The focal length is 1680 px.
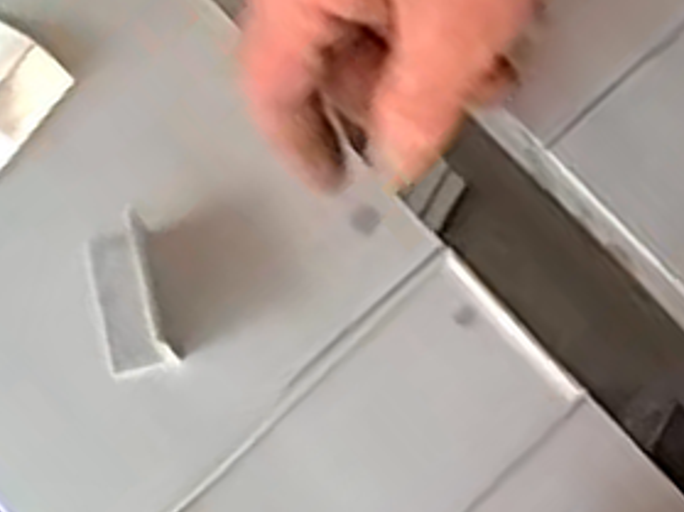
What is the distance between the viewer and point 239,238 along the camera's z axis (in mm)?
512

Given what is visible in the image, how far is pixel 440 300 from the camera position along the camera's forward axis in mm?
500

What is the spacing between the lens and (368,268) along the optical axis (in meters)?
0.50

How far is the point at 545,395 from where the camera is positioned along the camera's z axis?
0.49 m

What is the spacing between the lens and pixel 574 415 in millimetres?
493

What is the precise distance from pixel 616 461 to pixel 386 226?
0.10 meters

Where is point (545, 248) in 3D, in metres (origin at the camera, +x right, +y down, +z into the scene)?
(0.107, -0.004, 0.877)

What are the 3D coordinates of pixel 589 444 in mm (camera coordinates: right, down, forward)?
(73, 56, 491)

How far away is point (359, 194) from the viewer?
505mm

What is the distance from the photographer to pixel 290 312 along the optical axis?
1.649 ft

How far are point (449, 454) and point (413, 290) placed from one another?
5.0 cm

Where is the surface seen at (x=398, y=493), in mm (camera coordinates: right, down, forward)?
(17, 70, 493)

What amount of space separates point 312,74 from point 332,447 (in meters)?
0.11

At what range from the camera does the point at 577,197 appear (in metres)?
0.53

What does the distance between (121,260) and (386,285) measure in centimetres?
8.0

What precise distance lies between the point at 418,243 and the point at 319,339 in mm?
41

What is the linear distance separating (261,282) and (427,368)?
0.186 feet

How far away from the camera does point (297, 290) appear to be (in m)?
0.50
